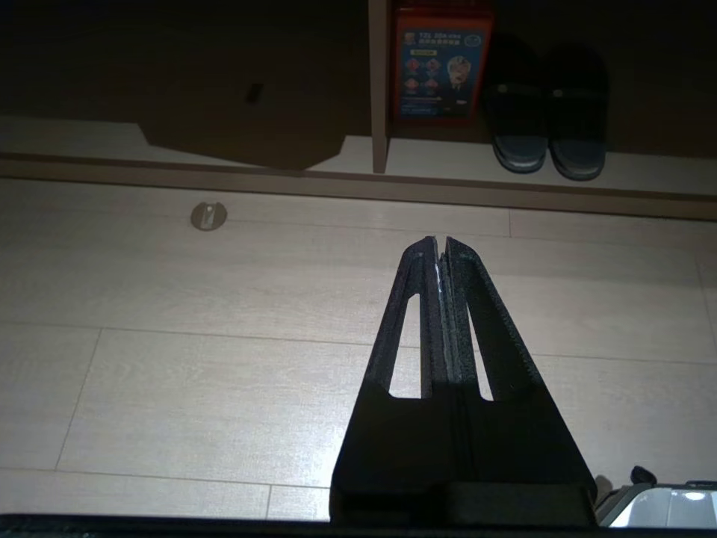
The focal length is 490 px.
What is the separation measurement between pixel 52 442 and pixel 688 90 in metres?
1.135

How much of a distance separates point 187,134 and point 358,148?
27.6cm

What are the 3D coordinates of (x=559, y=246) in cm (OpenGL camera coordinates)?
(32.8, 3.7, -77.0)

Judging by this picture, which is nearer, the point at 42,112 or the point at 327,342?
the point at 327,342

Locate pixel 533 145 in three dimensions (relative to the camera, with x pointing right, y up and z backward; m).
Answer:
(0.270, 0.191, -0.729)

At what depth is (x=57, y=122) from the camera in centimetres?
82.1

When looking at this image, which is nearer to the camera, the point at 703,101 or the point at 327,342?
the point at 327,342

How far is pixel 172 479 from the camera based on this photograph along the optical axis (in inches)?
25.77

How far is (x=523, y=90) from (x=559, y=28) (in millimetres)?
208

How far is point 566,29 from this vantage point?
2.830 ft

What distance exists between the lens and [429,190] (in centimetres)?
77.7

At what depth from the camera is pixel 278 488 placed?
64.3 centimetres

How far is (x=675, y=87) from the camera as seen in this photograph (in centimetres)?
80.0

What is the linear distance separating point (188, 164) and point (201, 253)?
140mm

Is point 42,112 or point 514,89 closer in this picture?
point 514,89

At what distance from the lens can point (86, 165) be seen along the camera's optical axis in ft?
2.631

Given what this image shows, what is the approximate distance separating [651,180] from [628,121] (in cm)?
11.8

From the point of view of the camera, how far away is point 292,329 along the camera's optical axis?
2.408 ft

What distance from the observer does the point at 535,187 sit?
743 mm

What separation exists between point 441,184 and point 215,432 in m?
0.491

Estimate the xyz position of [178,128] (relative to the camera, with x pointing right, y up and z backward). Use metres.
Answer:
(-0.289, 0.226, -0.807)
